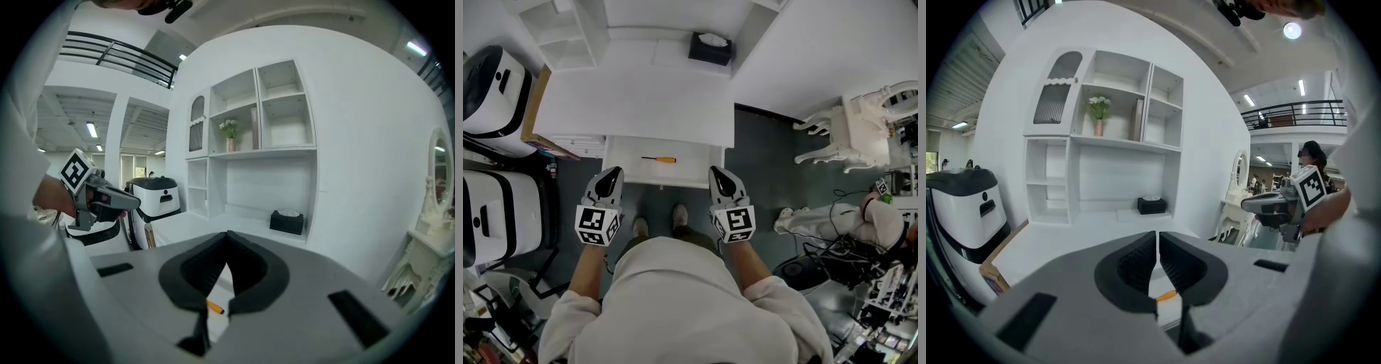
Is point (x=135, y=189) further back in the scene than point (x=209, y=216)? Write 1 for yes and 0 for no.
1
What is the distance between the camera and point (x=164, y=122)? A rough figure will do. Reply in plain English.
The camera's distance to point (x=164, y=122) comes out to 232 cm.
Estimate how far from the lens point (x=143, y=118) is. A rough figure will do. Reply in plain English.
The estimated depth of point (x=143, y=118) from the camera is 191 cm.
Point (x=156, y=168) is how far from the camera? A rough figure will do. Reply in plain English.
The camera sees point (x=156, y=168) at a depth of 531 cm.
